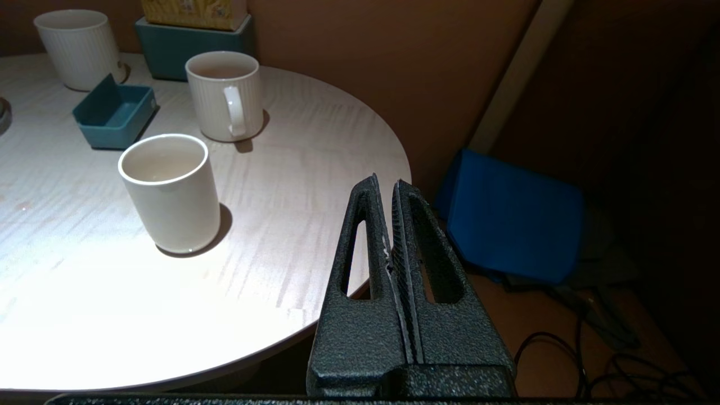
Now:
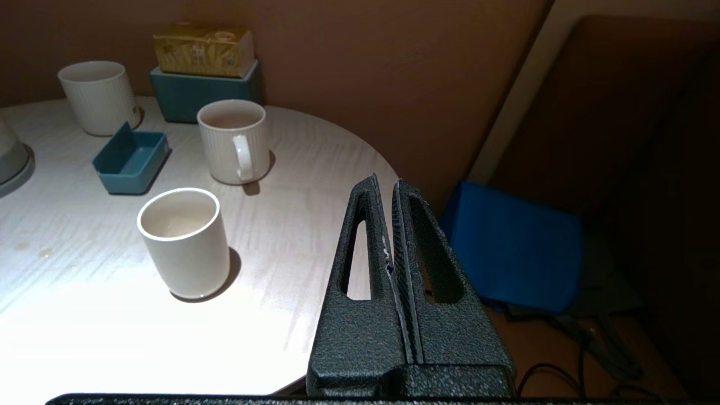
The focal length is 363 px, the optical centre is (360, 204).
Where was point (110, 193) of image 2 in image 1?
[93, 148]
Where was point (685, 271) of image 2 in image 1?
[688, 241]
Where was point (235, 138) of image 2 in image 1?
[226, 90]
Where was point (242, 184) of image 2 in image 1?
[234, 142]
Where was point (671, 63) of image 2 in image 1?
[688, 22]
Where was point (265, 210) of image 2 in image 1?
[258, 168]
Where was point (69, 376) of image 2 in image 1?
[47, 328]
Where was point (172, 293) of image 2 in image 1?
[159, 248]
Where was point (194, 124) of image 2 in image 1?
[184, 79]
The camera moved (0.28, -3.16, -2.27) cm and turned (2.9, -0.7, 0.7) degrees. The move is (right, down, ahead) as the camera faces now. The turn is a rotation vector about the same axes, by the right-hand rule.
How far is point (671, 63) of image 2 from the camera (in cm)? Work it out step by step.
In image 1: (688, 22)
Lens distortion: small
With the camera's turn undone = (688, 22) rotated by (-2.9, 0.7, -0.7) degrees = (686, 39)
Disparity in y = 39 - 63 = -24 px
Pixels from centre = 39 - 204 = -165 px
Depth = (focal length × move down - pixels from centre × move ahead) / disparity = (363 × (-3.16) - (-165) × (-2.27)) / (-24) = (-1147.08 - 374.55) / (-24) = -1521.63 / (-24) = 63.4 cm
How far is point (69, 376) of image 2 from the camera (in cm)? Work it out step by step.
In image 1: (47, 328)
Lens distortion: small
With the camera's turn undone = (47, 328) rotated by (-2.9, 0.7, -0.7) degrees = (50, 351)
Disparity in y = 351 - 376 = -25 px
Pixels from centre = 351 - 204 = 147 px
Depth = (focal length × move down - pixels from centre × move ahead) / disparity = (363 × (-3.16) - 147 × (-2.27)) / (-25) = (-1147.08 - (-333.69)) / (-25) = -813.39 / (-25) = 32.5 cm
